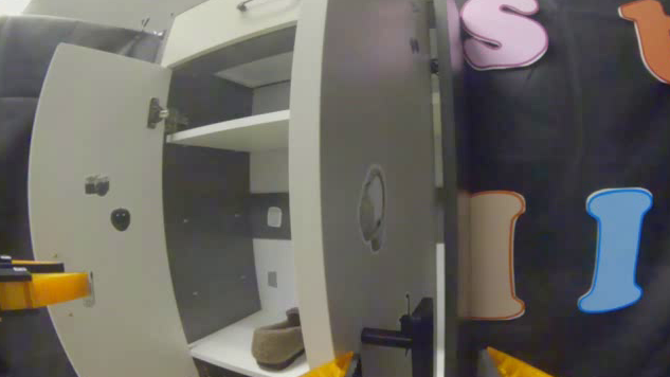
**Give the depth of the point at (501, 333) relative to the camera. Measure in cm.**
55.0

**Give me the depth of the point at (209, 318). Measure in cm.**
63.4

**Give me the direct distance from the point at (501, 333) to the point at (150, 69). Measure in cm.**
86.9

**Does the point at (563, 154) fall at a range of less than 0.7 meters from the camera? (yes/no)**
yes

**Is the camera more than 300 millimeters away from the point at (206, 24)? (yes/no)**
yes

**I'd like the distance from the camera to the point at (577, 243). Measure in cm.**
49.3

